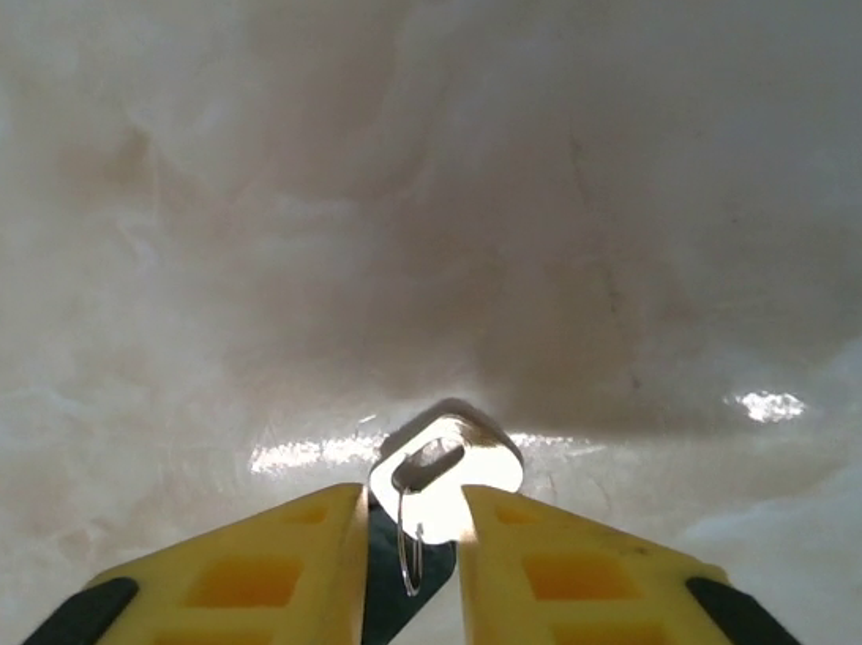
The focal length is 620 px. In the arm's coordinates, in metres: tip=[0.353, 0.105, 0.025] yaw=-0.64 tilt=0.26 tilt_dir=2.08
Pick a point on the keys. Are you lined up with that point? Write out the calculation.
Keys: at (449, 454)
Where the gripper would land: (435, 447)
Error right in the picture ≈ 0.003 m
Error up in the picture ≈ 0.000 m
Picture right, in the arm's axes = (cos(yaw), sin(yaw)) = (cos(-0.64), sin(-0.64)) = (0.802, -0.597)
Picture up, in the arm's axes = (-sin(yaw), cos(yaw)) = (0.597, 0.802)
Move = error right · picture right + error up · picture up = 0.003 · (0.802, -0.597) + 0.000 · (0.597, 0.802) = (0.002, -0.002) m
Target = tip + move = (0.353, 0.105) + (0.002, -0.002) = (0.355, 0.103) m
Distance to move = √(0.002² + (-0.002)²) = 0.003 m
Lined up (within 0.02 m)? 0.003 < 0.02, so yes
